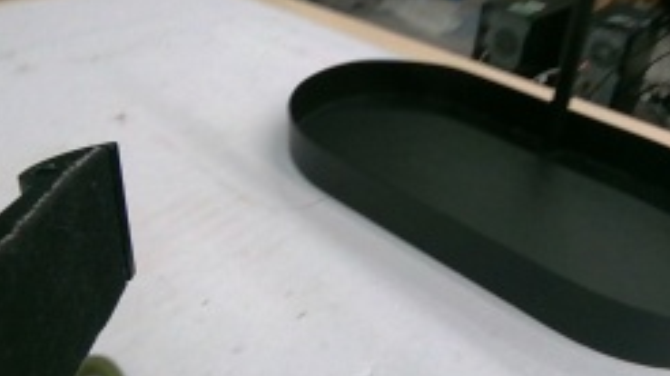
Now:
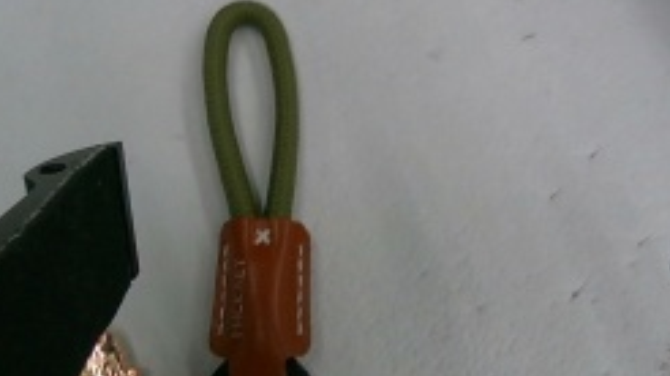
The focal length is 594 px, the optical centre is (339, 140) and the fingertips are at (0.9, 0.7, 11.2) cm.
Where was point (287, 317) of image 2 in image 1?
out of view
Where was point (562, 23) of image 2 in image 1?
[322, 299]
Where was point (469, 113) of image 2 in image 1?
out of view
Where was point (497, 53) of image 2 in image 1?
[282, 332]
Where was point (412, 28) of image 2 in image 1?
[217, 338]
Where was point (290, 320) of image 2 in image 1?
out of view
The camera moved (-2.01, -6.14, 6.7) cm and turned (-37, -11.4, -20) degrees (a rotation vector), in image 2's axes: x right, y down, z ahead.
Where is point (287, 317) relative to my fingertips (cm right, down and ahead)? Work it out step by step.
Match in image 1: out of view, so can't triangulate
Depth: about 14.1 cm
Right of the camera = (x - centre x) * depth / focal length = (287 - 339) * 14.1 / 594 = -1.2 cm
Down from the camera = (y - centre y) * depth / focal length = (317 - 140) * 14.1 / 594 = 4.2 cm
From the fingertips = (right, down, depth) - fingertips = (-1.2, 4.2, 14.1) - (0.9, 0.7, 11.2) = (-2.1, 3.5, 2.9) cm
Between the fingers? no
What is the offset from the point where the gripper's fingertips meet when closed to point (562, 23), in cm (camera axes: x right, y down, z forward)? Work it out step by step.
Match in image 1: (322, 299)
Lens distortion: small
Without the rotation = (322, 299) rotated by (37, 11.4, 20) degrees = (460, -88)
Shift in y = -88 - 23 = -111 px
Pixels from centre = -88 - 140 = -228 px
Depth = (focal length * move down - pixels from centre * move ahead) / shift = (594 * (-6.14) - (-228) * 6.7) / (-111) = (-3647.16 - (-1527.6)) / (-111) = -2119.56 / (-111) = 19.1 cm
Right of the camera = (x - centre x) * depth / focal length = (562 - 339) * 19.1 / 594 = 7.2 cm
Down from the camera = (y - centre y) * depth / focal length = (23 - 140) * 19.1 / 594 = -3.8 cm
From the fingertips = (right, down, depth) - fingertips = (7.2, -3.8, 19.1) - (0.9, 0.7, 11.2) = (6.3, -4.5, 7.9) cm
Between the fingers? no
